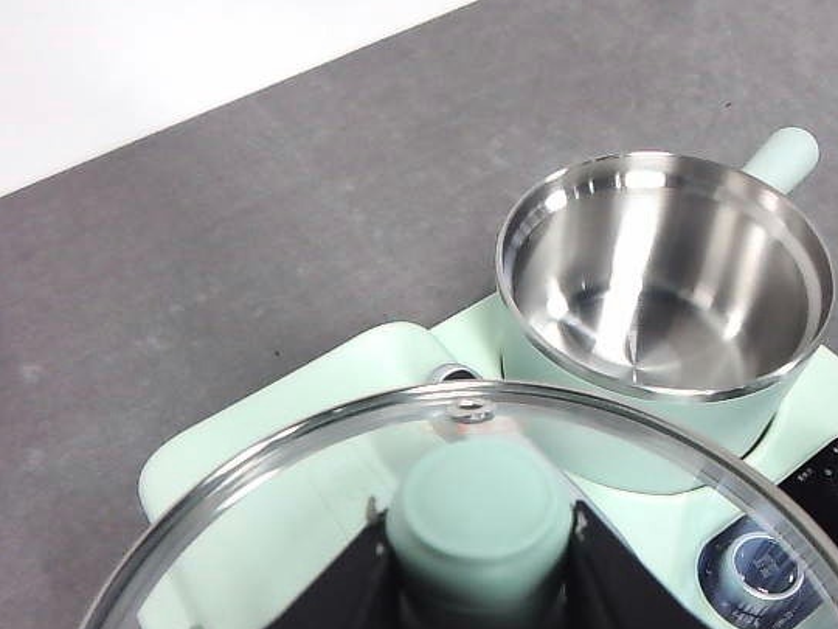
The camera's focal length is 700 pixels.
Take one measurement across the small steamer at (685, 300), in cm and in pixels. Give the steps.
True size ≈ 14.4 cm
Opposite edges: (513, 321), (832, 283)
Size in the image = √((832 − 513)² + (321 − 283)²) = 321 px
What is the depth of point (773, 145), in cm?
40.8
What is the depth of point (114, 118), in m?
0.596
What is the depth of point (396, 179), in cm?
58.4
